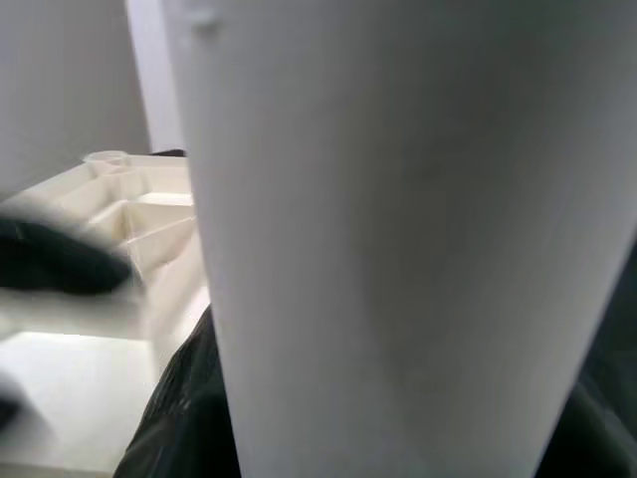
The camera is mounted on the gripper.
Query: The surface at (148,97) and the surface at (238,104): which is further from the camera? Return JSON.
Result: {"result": "surface at (148,97)"}
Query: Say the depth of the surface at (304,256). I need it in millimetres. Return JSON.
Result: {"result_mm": 53}
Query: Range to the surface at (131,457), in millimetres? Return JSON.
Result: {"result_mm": 55}
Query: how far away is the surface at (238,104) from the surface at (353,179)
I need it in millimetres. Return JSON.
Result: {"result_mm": 17}
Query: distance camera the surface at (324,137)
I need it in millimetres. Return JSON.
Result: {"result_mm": 47}
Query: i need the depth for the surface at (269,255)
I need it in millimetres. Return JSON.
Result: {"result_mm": 55}
